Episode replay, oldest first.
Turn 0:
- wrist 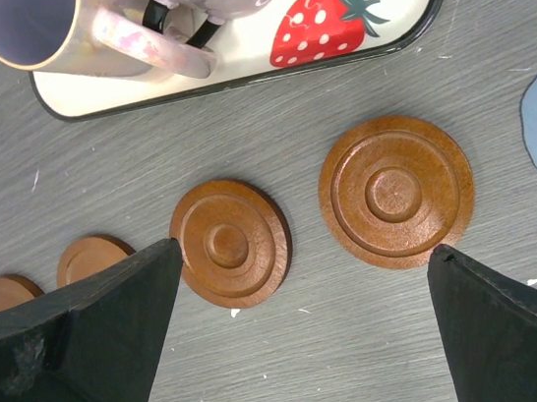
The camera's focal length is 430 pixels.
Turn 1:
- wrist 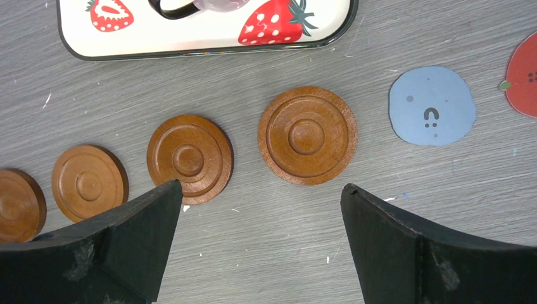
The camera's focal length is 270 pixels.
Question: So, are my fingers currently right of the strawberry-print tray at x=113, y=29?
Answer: yes

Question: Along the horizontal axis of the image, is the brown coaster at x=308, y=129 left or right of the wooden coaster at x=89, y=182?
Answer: right

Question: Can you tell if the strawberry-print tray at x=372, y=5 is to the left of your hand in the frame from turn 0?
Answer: no

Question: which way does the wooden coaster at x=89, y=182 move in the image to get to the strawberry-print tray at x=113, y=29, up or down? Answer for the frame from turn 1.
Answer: up

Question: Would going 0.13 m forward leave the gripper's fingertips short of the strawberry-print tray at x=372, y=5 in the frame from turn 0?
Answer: yes

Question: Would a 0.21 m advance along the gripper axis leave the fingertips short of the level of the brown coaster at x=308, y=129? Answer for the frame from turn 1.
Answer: no

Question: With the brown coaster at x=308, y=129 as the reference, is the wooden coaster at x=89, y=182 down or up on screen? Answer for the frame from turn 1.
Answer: down

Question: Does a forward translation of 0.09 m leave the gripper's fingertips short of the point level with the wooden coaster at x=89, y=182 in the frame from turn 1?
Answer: yes

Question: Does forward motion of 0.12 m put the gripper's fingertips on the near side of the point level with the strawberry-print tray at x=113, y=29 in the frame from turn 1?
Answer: yes

